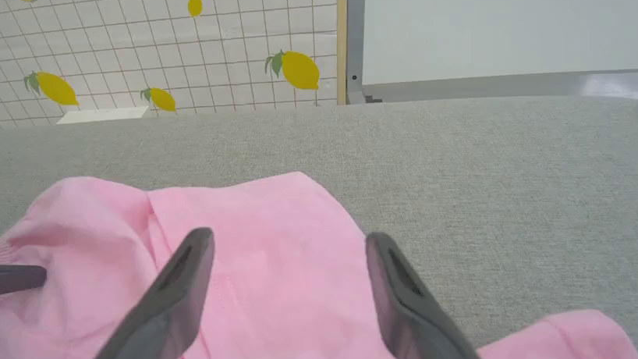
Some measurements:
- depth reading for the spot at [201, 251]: 3.6 in.
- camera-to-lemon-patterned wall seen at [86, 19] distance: 31.1 in.
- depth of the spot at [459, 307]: 7.8 in.
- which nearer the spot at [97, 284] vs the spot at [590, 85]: The spot at [97, 284].
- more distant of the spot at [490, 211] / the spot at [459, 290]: The spot at [490, 211].
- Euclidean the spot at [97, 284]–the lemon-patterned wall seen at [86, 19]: 32.5 in.
